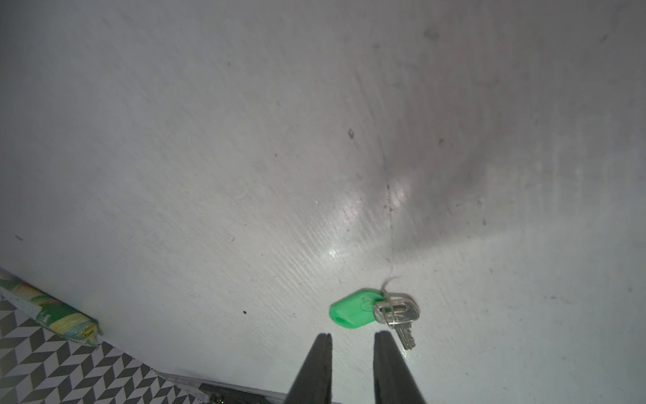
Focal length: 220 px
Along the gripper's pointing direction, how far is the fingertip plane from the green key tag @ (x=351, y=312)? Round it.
0.04m

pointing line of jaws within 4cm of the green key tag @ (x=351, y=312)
yes

